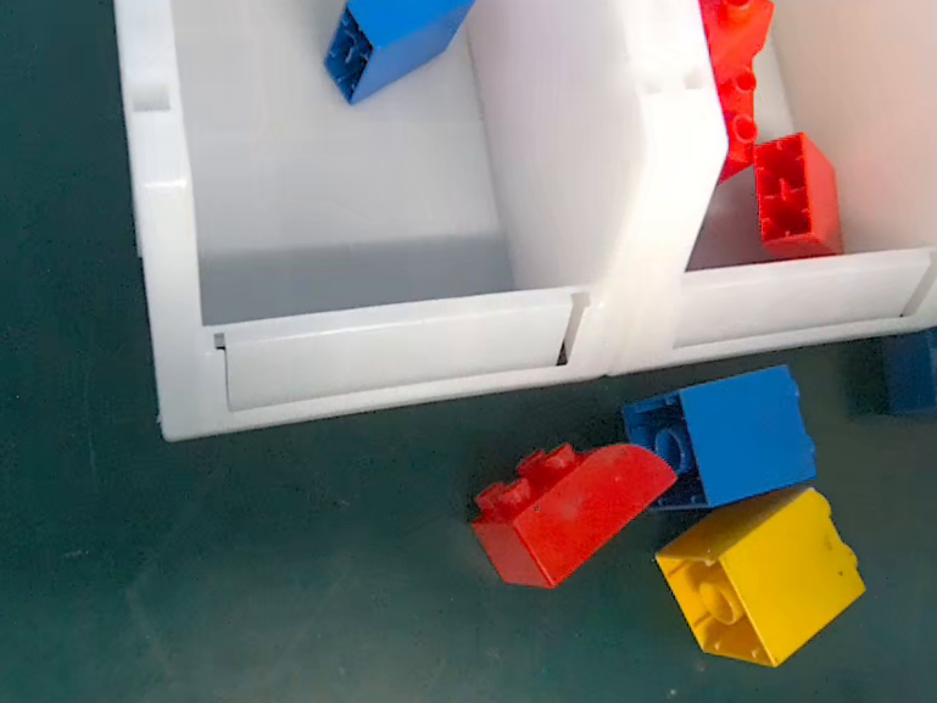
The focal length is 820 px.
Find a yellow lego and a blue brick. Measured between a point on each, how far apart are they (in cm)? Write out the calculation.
Yellow lego: pixel (762, 575), depth ≈ 22.4 cm
Blue brick: pixel (729, 428), depth ≈ 22.9 cm
Gap in the image plane ≈ 3.8 cm
Depth gap = 22.9 - 22.4 = 0.5 cm
Straight-line distance = sqrt(gap in the image plane^2 + depth gap^2) = sqrt(3.8^2 + 0.5^2) = 3.8 cm
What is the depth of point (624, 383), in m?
0.26
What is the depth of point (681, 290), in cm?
21.3
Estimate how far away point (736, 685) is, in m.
0.25
